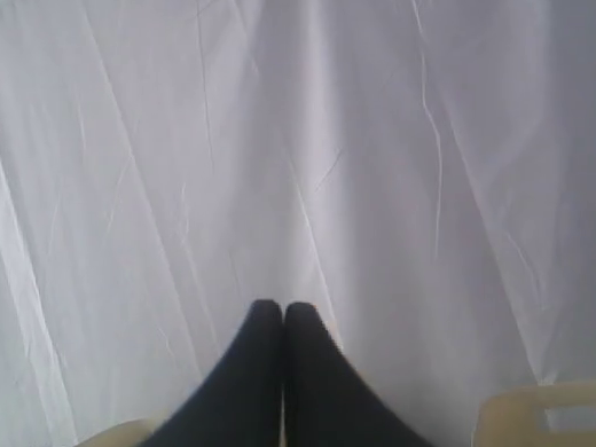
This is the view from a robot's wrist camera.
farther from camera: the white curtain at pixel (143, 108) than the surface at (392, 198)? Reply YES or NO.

YES

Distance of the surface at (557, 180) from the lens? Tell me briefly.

Somewhere near 736 millimeters.

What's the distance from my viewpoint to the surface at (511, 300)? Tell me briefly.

Somewhere near 776 millimeters.

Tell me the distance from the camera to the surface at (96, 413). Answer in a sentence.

Its depth is about 1019 millimeters.

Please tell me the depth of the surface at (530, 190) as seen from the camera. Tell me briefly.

Around 748 millimeters.

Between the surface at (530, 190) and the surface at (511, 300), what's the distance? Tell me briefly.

Approximately 149 millimeters.

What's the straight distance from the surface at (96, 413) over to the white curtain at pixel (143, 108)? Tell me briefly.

~543 millimeters

